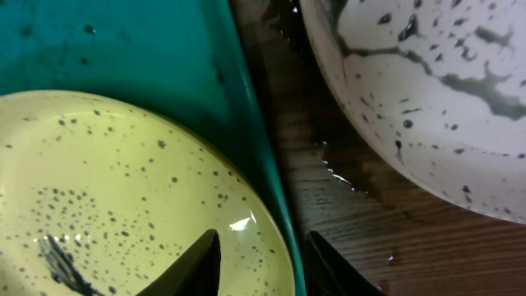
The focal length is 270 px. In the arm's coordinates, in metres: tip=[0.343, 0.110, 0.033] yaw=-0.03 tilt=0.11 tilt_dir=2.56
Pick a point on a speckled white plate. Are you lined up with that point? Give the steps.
Speckled white plate: pixel (421, 58)
Where the gripper would land: (267, 196)
Error right in the image: about 0.055 m
Error up in the image: about 0.063 m
Image right, in the arm's axes = (cos(yaw), sin(yaw)) = (cos(-0.03), sin(-0.03)) = (1.000, -0.030)
Image up, in the arm's axes = (-sin(yaw), cos(yaw)) = (0.030, 1.000)
Move = error right * image right + error up * image up = 0.055 * (1.000, -0.030) + 0.063 * (0.030, 1.000) = (0.057, 0.061) m
New position = tip + move = (0.343, 0.110) + (0.057, 0.061) = (0.400, 0.171) m
Distance to move = sqrt(0.057^2 + 0.061^2) = 0.083 m
Lined up (within 0.02 m)? 0.083 >= 0.02, so no
